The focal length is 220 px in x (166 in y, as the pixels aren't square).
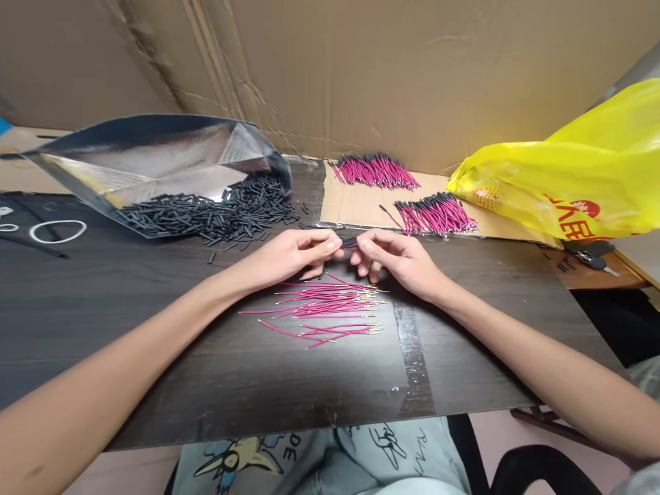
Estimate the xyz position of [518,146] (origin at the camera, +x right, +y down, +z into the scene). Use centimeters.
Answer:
(28.0, -20.2, 27.5)

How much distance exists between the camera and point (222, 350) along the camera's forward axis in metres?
0.235

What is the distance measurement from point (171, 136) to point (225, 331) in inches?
11.92

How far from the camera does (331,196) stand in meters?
0.376

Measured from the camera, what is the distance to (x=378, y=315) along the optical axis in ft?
0.818

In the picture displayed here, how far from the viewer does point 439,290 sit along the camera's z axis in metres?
0.212

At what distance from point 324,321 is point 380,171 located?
0.346 metres

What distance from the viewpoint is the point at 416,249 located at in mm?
226

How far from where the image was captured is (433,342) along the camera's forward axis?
0.755ft

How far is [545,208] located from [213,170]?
1.683 feet

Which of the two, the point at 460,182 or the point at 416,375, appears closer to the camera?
the point at 416,375

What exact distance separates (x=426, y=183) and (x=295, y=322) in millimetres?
394

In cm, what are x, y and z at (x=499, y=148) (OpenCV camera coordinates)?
(27.2, -21.4, 30.3)

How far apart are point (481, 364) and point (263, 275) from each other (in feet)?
0.866

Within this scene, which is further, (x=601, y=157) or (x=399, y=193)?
(x=399, y=193)

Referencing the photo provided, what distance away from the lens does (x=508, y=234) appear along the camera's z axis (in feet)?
1.059

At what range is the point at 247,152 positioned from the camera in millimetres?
347

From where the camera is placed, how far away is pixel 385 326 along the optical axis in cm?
24.2

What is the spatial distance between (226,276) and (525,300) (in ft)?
1.201

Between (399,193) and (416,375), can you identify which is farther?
(399,193)

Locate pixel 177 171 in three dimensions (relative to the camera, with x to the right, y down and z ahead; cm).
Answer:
(-19.7, -13.4, 33.1)
